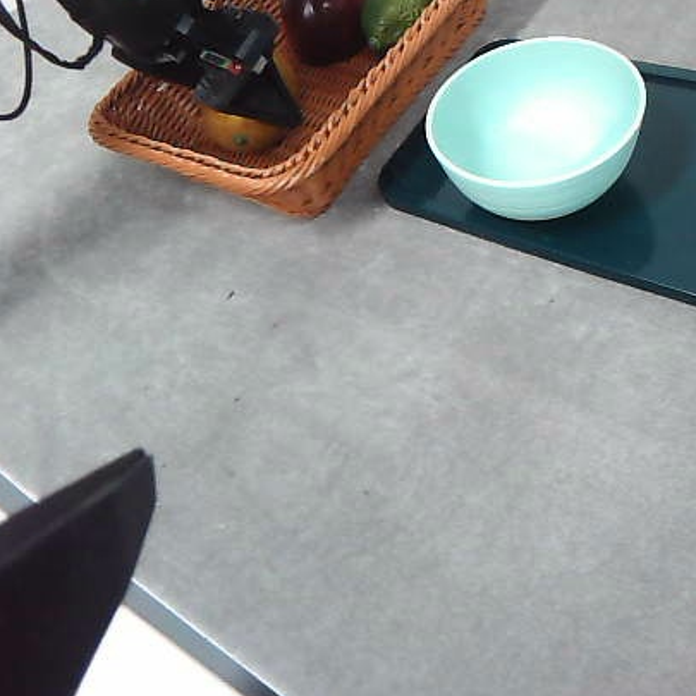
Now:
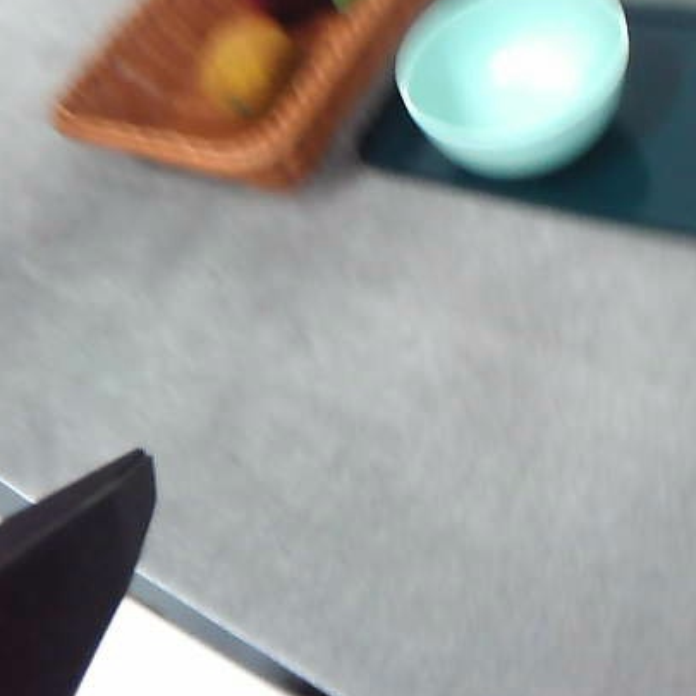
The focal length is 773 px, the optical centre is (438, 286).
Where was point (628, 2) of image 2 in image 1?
[647, 70]
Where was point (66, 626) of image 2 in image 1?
on the gripper
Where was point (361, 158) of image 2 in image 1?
[380, 191]
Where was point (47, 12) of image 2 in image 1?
hidden
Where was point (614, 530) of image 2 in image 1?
[592, 575]
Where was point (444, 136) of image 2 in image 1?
[461, 177]
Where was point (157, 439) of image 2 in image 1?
[157, 445]
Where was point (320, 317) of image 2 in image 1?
[326, 341]
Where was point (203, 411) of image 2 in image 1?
[204, 422]
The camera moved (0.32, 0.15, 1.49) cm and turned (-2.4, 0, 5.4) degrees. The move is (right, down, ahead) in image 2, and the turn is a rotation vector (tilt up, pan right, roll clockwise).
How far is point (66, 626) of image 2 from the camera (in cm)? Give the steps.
In image 1: it moves with the camera, so can't triangulate
Depth: about 9.9 cm
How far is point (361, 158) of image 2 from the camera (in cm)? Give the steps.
In image 1: (380, 191)
Lens distortion: small
Corrected for the turn = (380, 191) rotated by (2.4, 0, -5.4) degrees = (369, 164)
Parallax in x = 369 - 361 = 8 px, too small to triangulate
Depth: about 47.4 cm
